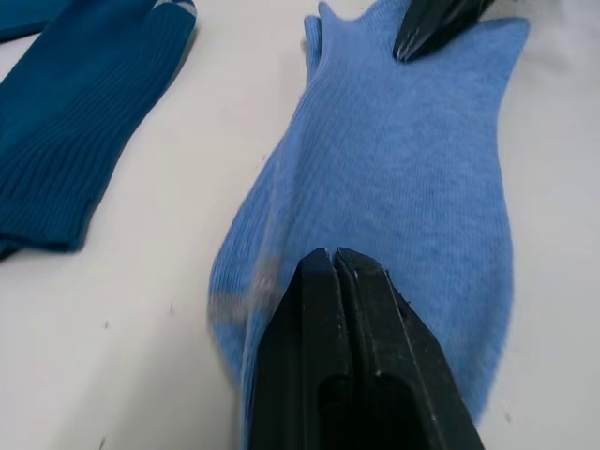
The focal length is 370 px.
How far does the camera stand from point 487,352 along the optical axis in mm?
88

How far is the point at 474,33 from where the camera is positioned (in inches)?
6.87

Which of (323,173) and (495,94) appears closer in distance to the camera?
(323,173)

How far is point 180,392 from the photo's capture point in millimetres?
87

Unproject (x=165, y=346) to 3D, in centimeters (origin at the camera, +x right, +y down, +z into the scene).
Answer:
(-3.3, 3.1, 9.4)

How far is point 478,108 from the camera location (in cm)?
14.7

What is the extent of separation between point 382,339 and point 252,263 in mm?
49

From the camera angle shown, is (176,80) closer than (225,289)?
No

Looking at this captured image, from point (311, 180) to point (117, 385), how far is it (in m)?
0.076

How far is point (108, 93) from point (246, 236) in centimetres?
11.3

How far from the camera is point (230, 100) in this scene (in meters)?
0.163

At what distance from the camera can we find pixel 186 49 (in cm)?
19.9

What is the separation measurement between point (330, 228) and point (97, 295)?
6.9cm

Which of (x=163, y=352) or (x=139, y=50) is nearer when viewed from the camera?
(x=163, y=352)

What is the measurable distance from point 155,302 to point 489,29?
7.44 inches

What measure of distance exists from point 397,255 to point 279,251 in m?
0.034

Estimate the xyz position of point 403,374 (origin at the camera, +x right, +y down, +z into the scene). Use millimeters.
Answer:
(16, 23, 56)

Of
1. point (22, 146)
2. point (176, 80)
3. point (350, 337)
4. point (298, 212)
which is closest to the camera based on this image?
point (350, 337)

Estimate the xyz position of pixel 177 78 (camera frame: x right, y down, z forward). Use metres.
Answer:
(-0.058, -0.071, 0.179)

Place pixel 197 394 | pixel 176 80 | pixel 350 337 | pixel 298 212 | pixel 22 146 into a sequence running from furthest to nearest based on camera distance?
pixel 176 80 → pixel 22 146 → pixel 298 212 → pixel 197 394 → pixel 350 337

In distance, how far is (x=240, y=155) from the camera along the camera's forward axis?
0.135 meters

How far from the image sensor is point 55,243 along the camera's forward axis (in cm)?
11.3

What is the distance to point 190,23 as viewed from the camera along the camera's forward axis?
0.656ft
